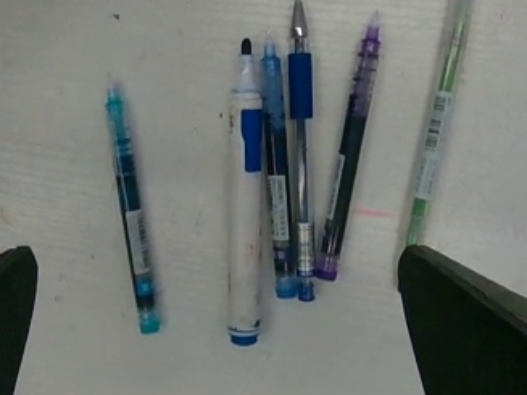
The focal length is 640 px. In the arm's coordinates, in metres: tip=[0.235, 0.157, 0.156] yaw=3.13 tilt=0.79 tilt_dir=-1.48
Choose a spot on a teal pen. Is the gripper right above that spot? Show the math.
Teal pen: pixel (132, 208)
Where the gripper would land: (250, 172)
Gap right in the image ≈ -0.054 m
Gap up in the image ≈ -0.019 m
Image right, in the arm's axes = (cos(yaw), sin(yaw)) = (cos(3.13), sin(3.13)) = (-1.000, 0.012)
Image up, in the arm's axes = (-sin(yaw), cos(yaw)) = (-0.012, -1.000)
Move = gap right × image right + gap up × image up = -0.054 × (-1.000, 0.012) + (-0.019) × (-0.012, -1.000) = (0.054, 0.018) m
New position = tip + move = (0.235, 0.157) + (0.054, 0.018) = (0.289, 0.175) m
Length of the move = √(0.054² + 0.018²) = 0.057 m
Lined up (within 0.02 m)? 0.057 ≥ 0.02, so no
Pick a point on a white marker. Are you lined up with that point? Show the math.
White marker: pixel (244, 223)
Where the gripper would land: (250, 172)
Gap right in the image ≈ -0.003 m
Gap up in the image ≈ -0.024 m
Image right, in the arm's axes = (cos(yaw), sin(yaw)) = (cos(3.13), sin(3.13)) = (-1.000, 0.012)
Image up, in the arm's axes = (-sin(yaw), cos(yaw)) = (-0.012, -1.000)
Move = gap right × image right + gap up × image up = -0.003 × (-1.000, 0.012) + (-0.024) × (-0.012, -1.000) = (0.003, 0.024) m
New position = tip + move = (0.235, 0.157) + (0.003, 0.024) = (0.238, 0.181) m
Length of the move = √(0.003² + 0.024²) = 0.024 m
Lined up (within 0.02 m)? 0.024 ≥ 0.02, so no
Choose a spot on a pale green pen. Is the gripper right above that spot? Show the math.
Pale green pen: pixel (435, 112)
Where the gripper would land: (250, 172)
Gap right in the image ≈ 0.081 m
Gap up in the image ≈ 0.027 m
Image right, in the arm's axes = (cos(yaw), sin(yaw)) = (cos(3.13), sin(3.13)) = (-1.000, 0.012)
Image up, in the arm's axes = (-sin(yaw), cos(yaw)) = (-0.012, -1.000)
Move = gap right × image right + gap up × image up = 0.081 × (-1.000, 0.012) + 0.027 × (-0.012, -1.000) = (-0.081, -0.026) m
New position = tip + move = (0.235, 0.157) + (-0.081, -0.026) = (0.154, 0.131) m
Length of the move = √((-0.081)² + (-0.026)²) = 0.085 m
Lined up (within 0.02 m)? 0.085 ≥ 0.02, so no
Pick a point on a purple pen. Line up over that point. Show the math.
Purple pen: pixel (347, 158)
Where the gripper would land: (250, 172)
Gap right in the image ≈ 0.043 m
Gap up in the image ≈ 0.005 m
Image right, in the arm's axes = (cos(yaw), sin(yaw)) = (cos(3.13), sin(3.13)) = (-1.000, 0.012)
Image up, in the arm's axes = (-sin(yaw), cos(yaw)) = (-0.012, -1.000)
Move = gap right × image right + gap up × image up = 0.043 × (-1.000, 0.012) + 0.005 × (-0.012, -1.000) = (-0.043, -0.004) m
New position = tip + move = (0.235, 0.157) + (-0.043, -0.004) = (0.192, 0.153) m
Length of the move = √((-0.043)² + (-0.004)²) = 0.043 m
Lined up before moving (within 0.02 m)? 0.043 ≥ 0.02, so no
